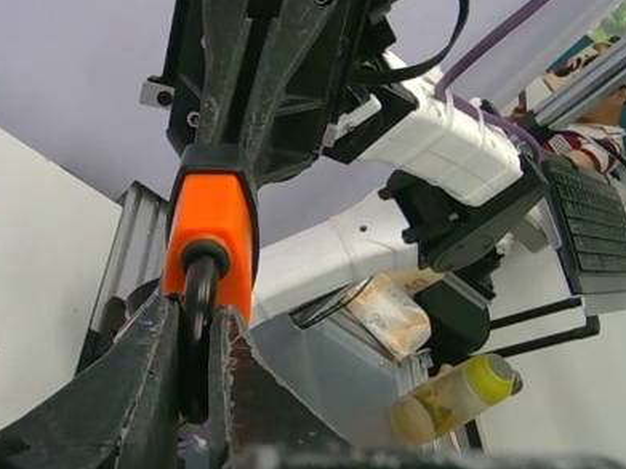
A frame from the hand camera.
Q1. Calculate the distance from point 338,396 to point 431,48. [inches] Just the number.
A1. 18.3

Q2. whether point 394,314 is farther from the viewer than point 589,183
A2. yes

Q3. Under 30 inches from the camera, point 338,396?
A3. no

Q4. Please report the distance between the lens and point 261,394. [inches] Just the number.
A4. 3.6

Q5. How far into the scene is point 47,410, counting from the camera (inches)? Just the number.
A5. 3.3

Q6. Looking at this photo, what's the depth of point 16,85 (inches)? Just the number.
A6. 31.4

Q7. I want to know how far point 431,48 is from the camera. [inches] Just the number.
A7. 33.1

